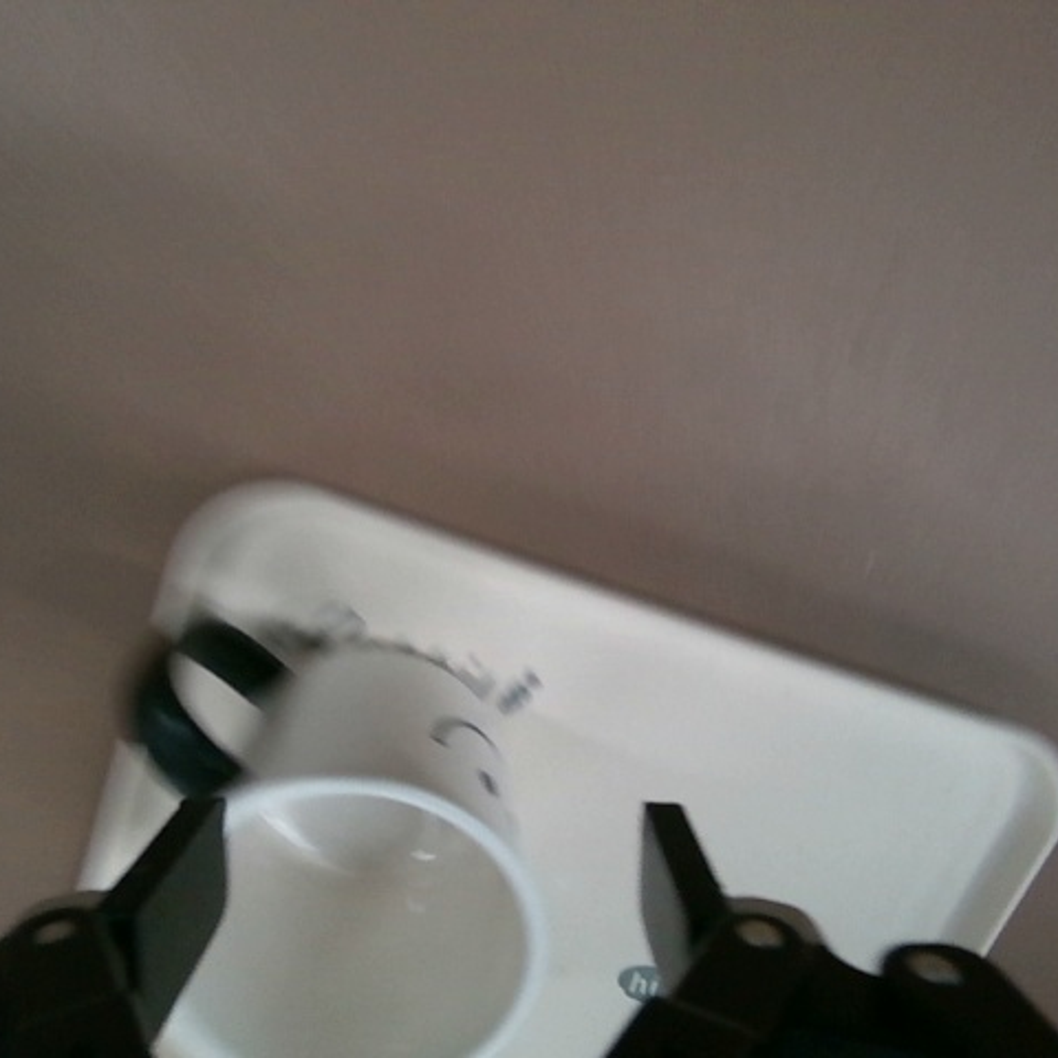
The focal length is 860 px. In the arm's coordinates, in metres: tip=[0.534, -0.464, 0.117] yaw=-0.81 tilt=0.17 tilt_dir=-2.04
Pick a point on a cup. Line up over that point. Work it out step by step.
Cup: pixel (382, 931)
Where the gripper would land: (432, 665)
Error right in the image ~ -0.017 m
Error up in the image ~ -0.070 m
Image right, in the arm's axes = (cos(yaw), sin(yaw)) = (cos(-0.81), sin(-0.81)) = (0.689, -0.724)
Image up, in the arm's axes = (-sin(yaw), cos(yaw)) = (0.724, 0.689)
Move = error right * image right + error up * image up = -0.017 * (0.689, -0.724) + (-0.070) * (0.724, 0.689) = (-0.062, -0.036) m
New position = tip + move = (0.534, -0.464) + (-0.062, -0.036) = (0.472, -0.500) m
Length of the move = sqrt((-0.062)**2 + (-0.036)**2) = 0.072 m
Lined up to begin with (within 0.02 m)? 0.072 >= 0.02, so no
